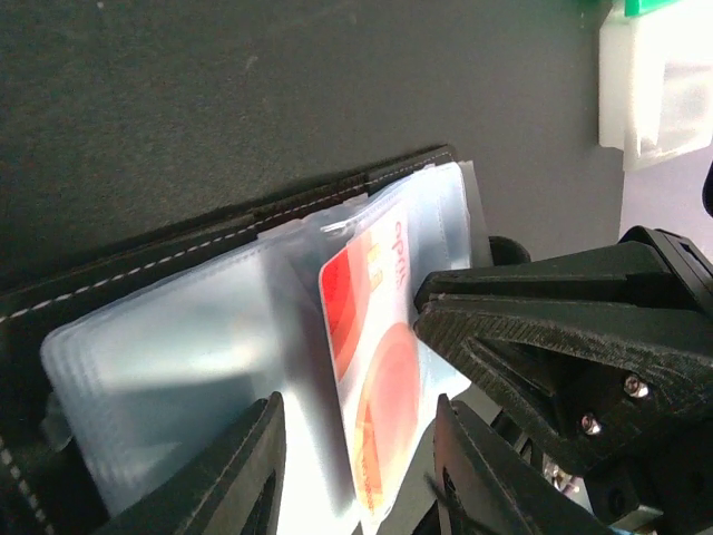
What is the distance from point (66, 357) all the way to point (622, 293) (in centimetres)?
15.1

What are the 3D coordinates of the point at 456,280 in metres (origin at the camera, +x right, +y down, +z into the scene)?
(0.032, 0.003, 0.140)

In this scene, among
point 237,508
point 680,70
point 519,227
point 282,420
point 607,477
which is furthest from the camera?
point 680,70

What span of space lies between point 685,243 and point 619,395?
0.074 m

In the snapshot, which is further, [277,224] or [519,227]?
[519,227]

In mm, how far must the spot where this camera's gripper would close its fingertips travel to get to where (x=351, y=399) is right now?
15

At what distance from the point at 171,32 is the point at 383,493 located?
0.126m

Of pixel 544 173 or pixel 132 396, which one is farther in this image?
pixel 544 173

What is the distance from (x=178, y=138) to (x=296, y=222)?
1.27 inches

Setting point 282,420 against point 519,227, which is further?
point 519,227

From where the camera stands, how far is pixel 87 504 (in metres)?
0.077

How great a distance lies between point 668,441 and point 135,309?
0.489 ft

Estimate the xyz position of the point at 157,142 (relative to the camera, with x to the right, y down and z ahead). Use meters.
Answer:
(-0.037, -0.024, 0.081)

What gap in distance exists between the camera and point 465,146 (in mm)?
180

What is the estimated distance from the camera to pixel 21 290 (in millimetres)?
67

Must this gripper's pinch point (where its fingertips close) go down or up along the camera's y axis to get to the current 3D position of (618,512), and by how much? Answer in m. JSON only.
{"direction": "down", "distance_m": 0.041}

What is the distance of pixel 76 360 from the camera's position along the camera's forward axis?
0.065 metres

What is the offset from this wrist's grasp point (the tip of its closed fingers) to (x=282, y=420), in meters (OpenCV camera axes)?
(-0.016, -0.002, -0.005)

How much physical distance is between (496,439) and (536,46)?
0.754ft

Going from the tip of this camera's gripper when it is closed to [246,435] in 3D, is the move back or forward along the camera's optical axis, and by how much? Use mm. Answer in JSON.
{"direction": "back", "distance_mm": 23}

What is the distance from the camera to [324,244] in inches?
4.19

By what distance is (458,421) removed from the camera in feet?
0.258

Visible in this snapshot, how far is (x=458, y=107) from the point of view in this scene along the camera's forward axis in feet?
0.563

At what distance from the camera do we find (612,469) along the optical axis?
13.8cm

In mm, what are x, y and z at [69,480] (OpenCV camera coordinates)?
(-49, 36, 74)

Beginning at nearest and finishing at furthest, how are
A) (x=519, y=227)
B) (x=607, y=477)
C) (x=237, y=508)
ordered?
1. (x=237, y=508)
2. (x=607, y=477)
3. (x=519, y=227)

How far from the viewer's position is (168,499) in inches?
2.14
